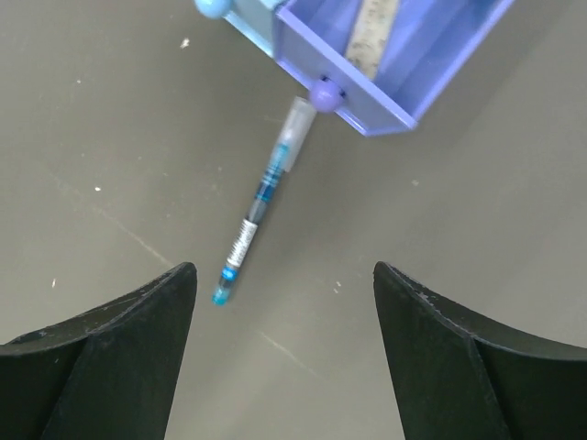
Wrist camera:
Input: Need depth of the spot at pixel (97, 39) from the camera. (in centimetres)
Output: 21.5 cm
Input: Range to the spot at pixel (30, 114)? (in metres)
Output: 0.221 m
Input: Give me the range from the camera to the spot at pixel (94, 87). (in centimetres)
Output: 22.0 cm
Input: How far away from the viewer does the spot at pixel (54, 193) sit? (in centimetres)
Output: 22.9 cm
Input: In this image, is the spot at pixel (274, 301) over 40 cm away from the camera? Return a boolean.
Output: False
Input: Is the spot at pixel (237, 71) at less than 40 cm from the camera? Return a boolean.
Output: True
